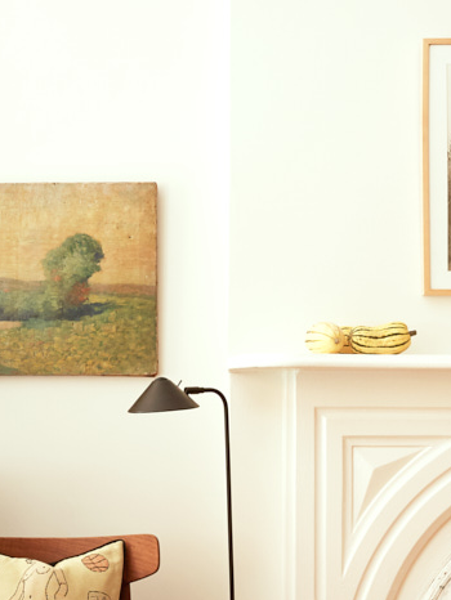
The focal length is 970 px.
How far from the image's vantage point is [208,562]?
272 centimetres

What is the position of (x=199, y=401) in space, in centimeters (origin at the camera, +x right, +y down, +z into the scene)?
(-7, 29, 279)

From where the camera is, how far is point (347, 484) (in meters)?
2.48

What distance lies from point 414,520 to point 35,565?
96 cm

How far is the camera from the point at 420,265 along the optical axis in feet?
8.59

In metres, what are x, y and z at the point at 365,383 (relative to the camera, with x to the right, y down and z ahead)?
(0.36, 0.22, 2.50)

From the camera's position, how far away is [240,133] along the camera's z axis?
267 cm

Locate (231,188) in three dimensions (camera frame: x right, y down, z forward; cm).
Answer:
(2, -29, 266)

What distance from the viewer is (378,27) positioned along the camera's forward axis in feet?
8.81

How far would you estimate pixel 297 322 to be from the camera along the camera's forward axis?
2.61 metres

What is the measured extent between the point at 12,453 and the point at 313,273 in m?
1.01

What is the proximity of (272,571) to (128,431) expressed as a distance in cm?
57

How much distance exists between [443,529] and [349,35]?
4.43ft

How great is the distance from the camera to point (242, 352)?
2.61 meters

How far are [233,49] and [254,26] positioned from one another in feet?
0.27

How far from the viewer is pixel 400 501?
247cm

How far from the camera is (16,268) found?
2849 millimetres

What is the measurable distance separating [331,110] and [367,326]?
0.60 metres
